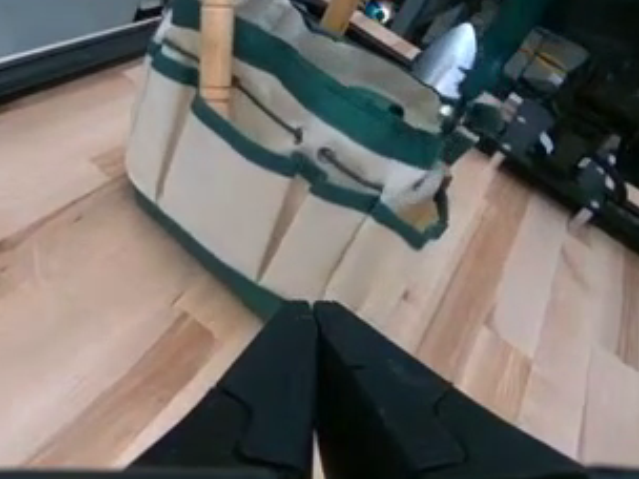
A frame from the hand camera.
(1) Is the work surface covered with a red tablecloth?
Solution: No, it's bare wood.
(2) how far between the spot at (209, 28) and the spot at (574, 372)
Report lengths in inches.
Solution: 15.3 inches.
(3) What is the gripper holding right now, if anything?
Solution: Nothing, it appears empty.
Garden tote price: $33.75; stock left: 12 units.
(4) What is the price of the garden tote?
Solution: The garden tote costs $33.75.
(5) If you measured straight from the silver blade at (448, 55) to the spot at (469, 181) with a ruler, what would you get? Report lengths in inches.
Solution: 10.3 inches.
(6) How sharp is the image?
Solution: The image is somewhat soft and blurry, with little fine detail.
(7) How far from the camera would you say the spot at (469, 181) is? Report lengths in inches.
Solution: 28.3 inches.
